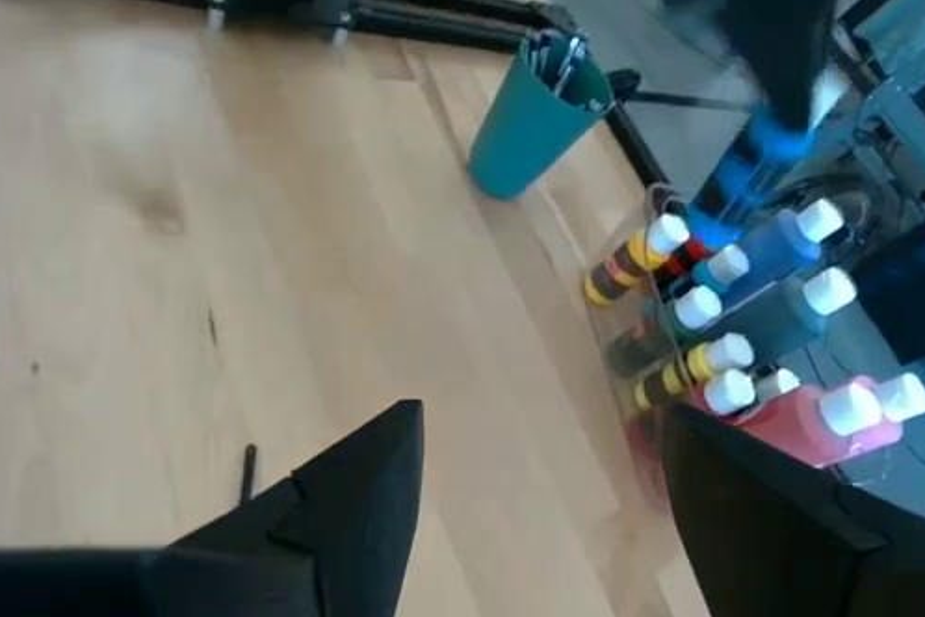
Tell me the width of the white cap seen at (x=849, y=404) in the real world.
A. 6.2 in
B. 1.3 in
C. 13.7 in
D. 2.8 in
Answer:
B
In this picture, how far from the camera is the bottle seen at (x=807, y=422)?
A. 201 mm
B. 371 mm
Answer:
B
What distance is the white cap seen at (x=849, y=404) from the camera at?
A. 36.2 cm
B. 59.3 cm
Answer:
A
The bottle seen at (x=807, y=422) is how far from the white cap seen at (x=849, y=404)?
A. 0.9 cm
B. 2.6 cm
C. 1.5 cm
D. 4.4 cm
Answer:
B
